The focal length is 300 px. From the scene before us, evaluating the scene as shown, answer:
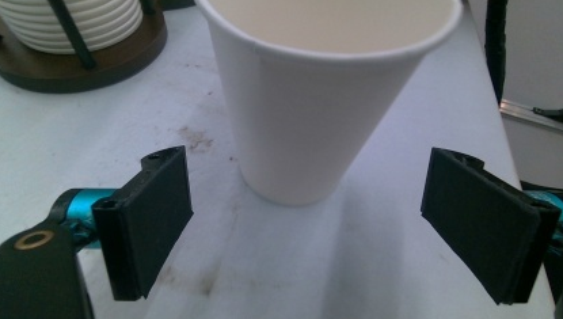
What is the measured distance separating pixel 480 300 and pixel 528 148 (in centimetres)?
119.5

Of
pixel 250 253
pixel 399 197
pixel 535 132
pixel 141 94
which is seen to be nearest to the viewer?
pixel 250 253

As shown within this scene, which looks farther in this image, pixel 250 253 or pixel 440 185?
pixel 250 253

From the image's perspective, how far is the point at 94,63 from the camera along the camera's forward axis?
16.8cm

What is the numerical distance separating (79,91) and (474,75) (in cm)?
26.7

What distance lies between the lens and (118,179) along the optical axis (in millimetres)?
141

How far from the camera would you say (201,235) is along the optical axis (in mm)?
129

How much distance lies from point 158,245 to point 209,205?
0.196 feet

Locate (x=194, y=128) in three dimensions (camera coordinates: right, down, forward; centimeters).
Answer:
(-4.9, -1.7, 16.4)

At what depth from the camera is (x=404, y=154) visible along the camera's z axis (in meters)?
0.167

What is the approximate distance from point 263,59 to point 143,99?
13.4cm

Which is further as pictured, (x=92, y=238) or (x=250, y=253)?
(x=250, y=253)

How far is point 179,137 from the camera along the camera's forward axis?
0.159m

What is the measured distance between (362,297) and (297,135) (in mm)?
76

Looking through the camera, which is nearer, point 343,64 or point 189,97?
point 343,64

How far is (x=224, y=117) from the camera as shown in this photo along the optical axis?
17.1 centimetres

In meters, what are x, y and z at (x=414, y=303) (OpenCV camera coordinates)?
(0.055, 0.059, 0.120)

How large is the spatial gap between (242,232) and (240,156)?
34 millimetres

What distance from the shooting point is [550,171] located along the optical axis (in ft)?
3.175

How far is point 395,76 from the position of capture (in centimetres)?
7.2

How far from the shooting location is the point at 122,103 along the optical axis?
0.170 m

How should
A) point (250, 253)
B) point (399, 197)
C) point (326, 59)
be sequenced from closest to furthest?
1. point (326, 59)
2. point (250, 253)
3. point (399, 197)

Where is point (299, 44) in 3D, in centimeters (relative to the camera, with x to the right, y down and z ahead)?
(0.7, -4.7, 11.9)
